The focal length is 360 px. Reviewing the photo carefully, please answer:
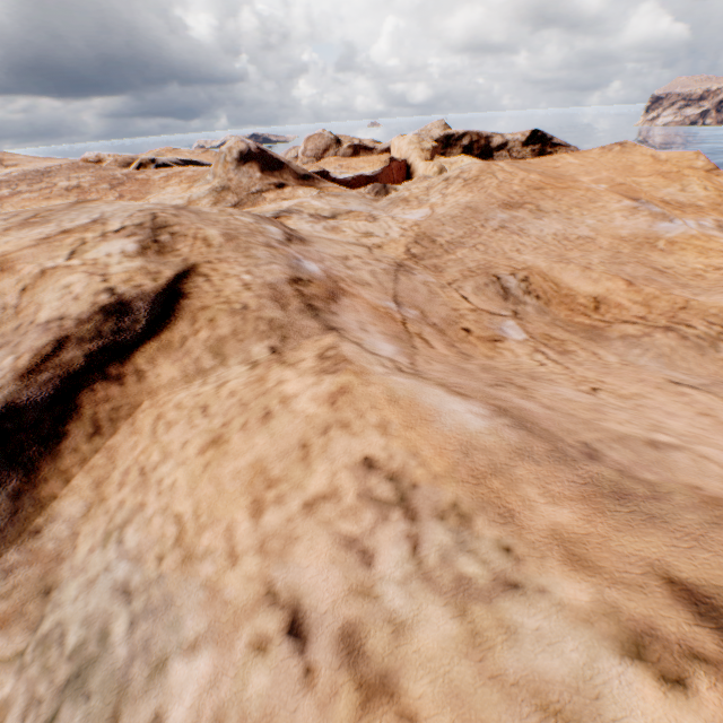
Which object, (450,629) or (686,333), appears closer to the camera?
(450,629)

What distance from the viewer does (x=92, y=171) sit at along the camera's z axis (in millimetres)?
21312

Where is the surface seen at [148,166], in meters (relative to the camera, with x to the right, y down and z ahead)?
(-13.48, -12.34, 22.89)

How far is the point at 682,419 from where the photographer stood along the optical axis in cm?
327

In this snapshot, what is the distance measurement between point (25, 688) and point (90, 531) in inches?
39.1

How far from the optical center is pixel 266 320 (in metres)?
4.22

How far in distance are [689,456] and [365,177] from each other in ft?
118

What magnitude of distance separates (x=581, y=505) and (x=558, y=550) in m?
0.34

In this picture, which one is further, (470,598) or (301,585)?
(301,585)

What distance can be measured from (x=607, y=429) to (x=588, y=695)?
1802 mm

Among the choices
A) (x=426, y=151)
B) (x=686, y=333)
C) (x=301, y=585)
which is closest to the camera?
(x=301, y=585)

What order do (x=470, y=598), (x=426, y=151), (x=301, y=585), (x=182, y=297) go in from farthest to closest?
(x=426, y=151) → (x=182, y=297) → (x=301, y=585) → (x=470, y=598)

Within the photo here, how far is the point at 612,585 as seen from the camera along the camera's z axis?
1557 mm

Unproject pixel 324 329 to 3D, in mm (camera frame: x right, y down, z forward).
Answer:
(-428, -376, 4219)

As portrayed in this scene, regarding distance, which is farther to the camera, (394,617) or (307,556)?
(307,556)

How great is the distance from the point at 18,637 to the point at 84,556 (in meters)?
0.65

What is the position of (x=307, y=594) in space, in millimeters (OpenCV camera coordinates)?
(-290, 1260, 1953)

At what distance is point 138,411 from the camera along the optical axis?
3699 millimetres

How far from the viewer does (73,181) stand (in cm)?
1992

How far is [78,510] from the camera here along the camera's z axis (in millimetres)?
3203

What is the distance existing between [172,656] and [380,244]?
26.5 ft

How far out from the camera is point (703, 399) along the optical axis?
12.7ft

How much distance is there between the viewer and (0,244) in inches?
208
